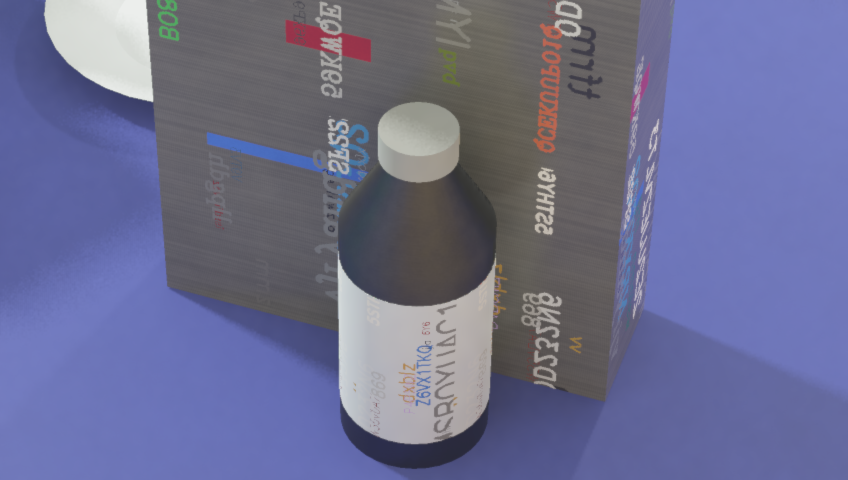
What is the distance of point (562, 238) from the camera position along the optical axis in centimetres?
102.9

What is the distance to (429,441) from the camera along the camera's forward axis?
3.430 ft

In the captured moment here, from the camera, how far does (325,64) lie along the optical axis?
3.315 ft

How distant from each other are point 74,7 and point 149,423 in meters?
0.258

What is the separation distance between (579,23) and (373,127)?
108 millimetres

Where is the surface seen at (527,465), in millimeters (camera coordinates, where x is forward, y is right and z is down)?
(1058, 41, 90)

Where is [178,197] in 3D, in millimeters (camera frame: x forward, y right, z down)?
(1088, -101, -18)

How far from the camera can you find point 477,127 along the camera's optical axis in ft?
3.298

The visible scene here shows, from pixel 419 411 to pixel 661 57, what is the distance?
0.547 ft

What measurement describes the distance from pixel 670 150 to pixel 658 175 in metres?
0.018

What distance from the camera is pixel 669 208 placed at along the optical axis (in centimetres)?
116.8

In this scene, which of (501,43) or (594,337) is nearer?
(501,43)

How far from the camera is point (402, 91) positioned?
1006 millimetres

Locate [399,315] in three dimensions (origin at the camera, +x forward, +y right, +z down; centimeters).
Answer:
(99.7, -0.9, 2.8)

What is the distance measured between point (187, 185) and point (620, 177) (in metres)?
0.190

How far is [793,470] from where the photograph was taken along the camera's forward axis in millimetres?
1058

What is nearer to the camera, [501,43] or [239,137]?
[501,43]

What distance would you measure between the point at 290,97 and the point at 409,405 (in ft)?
0.422

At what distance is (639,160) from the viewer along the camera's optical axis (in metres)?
1.019

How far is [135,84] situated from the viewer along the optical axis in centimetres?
120.4
